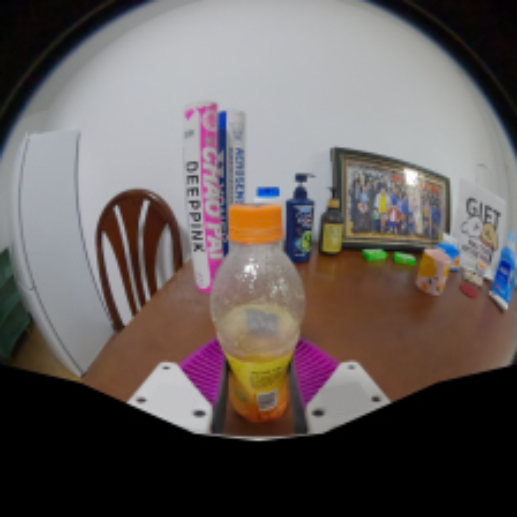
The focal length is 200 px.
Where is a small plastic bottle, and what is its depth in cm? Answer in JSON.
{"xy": [257, 296], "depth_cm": 10.1}
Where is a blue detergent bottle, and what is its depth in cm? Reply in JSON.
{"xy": [301, 208], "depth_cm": 49.9}
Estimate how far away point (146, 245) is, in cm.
66.4
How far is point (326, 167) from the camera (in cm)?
65.0
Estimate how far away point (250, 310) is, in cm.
10.1
